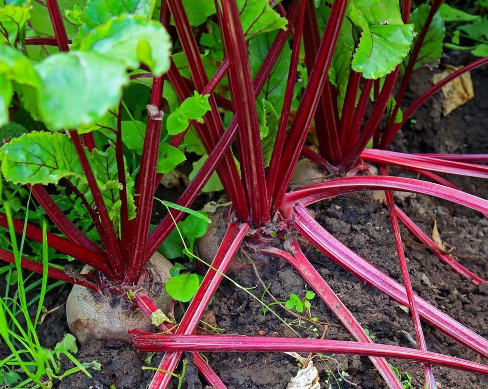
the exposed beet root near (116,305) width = 3.8 in
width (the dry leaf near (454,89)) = 1.9 in
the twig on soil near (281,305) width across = 0.1 in
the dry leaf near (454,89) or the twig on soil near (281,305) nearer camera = the twig on soil
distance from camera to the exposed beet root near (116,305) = 23.0 in
